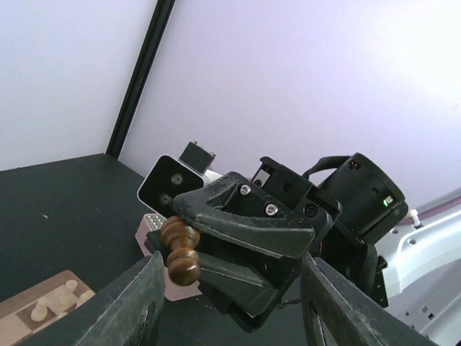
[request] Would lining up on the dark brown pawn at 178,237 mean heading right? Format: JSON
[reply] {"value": false}
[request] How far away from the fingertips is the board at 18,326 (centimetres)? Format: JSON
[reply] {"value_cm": 35.2}
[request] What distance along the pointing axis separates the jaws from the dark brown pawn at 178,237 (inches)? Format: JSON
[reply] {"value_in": 0.8}
